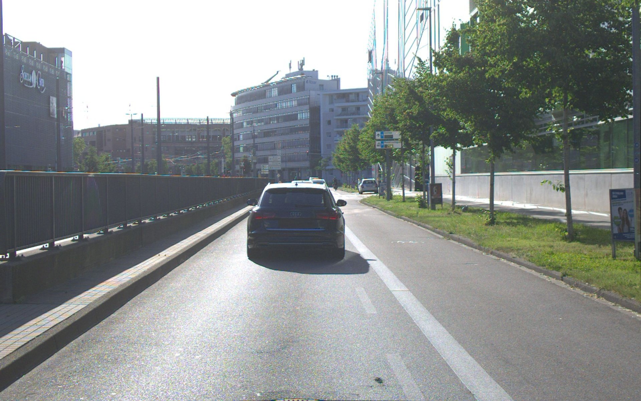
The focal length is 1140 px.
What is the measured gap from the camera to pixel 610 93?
22.9m

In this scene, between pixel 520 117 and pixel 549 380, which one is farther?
pixel 520 117

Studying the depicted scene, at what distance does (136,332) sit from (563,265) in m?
8.89

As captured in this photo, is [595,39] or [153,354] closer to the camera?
[153,354]

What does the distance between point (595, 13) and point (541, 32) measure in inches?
55.7

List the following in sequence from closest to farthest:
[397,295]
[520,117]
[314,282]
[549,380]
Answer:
[549,380] < [397,295] < [314,282] < [520,117]

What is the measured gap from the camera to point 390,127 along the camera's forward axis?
72504mm

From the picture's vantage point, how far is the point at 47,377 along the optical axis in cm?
870

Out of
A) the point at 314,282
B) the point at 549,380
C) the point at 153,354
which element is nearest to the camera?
the point at 549,380

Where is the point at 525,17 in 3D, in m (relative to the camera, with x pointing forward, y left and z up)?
(23.26, -4.22, 3.60)

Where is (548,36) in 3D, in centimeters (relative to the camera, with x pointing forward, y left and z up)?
(2264, -455, 315)

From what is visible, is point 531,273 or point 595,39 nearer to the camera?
point 531,273

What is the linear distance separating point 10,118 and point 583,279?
32364mm

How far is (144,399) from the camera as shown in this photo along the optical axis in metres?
7.90

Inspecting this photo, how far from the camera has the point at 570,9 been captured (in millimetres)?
23722

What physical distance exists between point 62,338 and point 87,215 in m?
6.94

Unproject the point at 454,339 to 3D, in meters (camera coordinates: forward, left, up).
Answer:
(10.85, -1.29, -1.35)

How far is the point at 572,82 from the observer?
73.7 feet

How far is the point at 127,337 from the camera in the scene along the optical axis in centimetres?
1100

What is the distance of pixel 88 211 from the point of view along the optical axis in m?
17.0

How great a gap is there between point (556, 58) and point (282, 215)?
6501mm

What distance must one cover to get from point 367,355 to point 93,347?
244 centimetres

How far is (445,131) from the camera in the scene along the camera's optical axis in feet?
144
